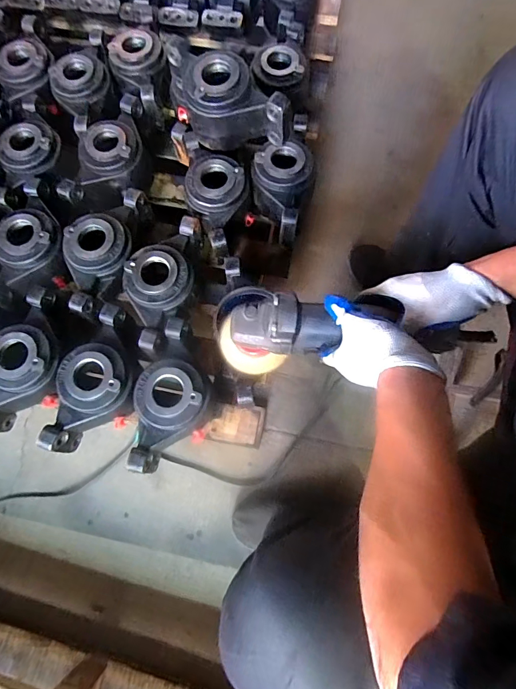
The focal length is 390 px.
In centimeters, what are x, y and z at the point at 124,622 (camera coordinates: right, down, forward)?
(-22.3, 46.6, 66.0)

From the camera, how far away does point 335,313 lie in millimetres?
448

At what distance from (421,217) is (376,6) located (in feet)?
2.540

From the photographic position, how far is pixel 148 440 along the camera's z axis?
57.3 centimetres

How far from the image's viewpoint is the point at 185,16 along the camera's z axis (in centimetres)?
81.5

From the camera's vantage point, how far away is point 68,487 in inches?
28.47

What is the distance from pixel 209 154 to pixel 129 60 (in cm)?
25.8

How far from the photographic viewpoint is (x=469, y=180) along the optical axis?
1.564 feet

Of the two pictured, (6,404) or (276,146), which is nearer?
(6,404)

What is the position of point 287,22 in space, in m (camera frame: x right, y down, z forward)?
(0.057, -0.623, 0.768)

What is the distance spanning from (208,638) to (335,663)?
504 millimetres

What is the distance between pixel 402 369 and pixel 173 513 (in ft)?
1.769

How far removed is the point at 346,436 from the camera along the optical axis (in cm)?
73.9

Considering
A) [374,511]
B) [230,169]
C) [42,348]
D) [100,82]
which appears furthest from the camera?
[100,82]

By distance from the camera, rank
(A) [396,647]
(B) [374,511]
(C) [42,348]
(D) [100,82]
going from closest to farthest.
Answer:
1. (A) [396,647]
2. (B) [374,511]
3. (C) [42,348]
4. (D) [100,82]

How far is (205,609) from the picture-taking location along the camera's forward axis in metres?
0.660

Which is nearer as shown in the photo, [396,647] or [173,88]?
[396,647]

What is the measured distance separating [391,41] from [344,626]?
1212 millimetres

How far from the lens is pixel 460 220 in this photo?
0.523 meters

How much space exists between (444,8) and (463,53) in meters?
0.172

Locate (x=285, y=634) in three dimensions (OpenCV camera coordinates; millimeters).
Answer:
(17, 184, 250)

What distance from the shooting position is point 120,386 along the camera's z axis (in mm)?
576
